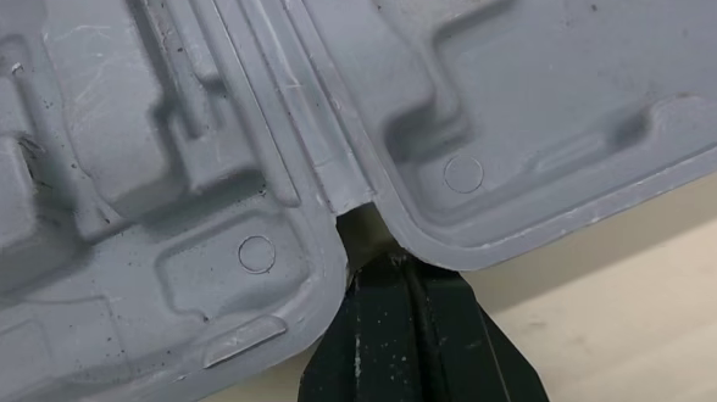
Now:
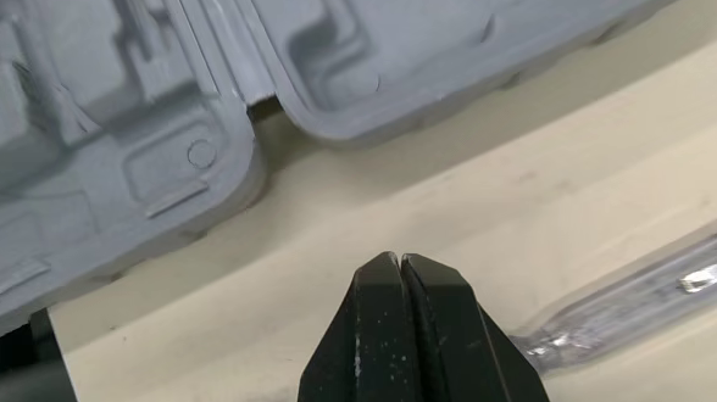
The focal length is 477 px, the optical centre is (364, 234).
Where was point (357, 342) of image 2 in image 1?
on the gripper
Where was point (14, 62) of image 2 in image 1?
[17, 136]
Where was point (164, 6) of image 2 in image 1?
[219, 73]
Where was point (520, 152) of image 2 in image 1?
[651, 264]
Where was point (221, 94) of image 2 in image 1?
[301, 200]
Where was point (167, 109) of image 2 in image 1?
[216, 198]
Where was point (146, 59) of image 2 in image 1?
[192, 136]
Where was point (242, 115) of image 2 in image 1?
[329, 229]
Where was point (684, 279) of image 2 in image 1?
out of view
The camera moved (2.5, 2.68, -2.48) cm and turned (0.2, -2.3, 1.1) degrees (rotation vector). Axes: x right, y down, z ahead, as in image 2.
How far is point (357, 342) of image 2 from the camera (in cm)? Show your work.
Same point in image 1: it moves with the camera, so can't triangulate
Depth by eye ~ 6.5 cm
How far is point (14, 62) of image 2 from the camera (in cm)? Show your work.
Same point in image 1: (17, 136)
Lens distortion: small
Corrected for the turn = (17, 136) rotated by (-0.2, 2.3, -1.1) degrees = (44, 147)
Shift in y = 147 - 62 = 85 px
Pixels from centre = 147 - 234 = -87 px
Depth = (focal length * move down - pixels from centre * move ahead) / shift = (477 * 2.68 - (-87) * (-2.48)) / 85 = (1278.36 - 215.76) / 85 = 1062.6 / 85 = 12.5 cm
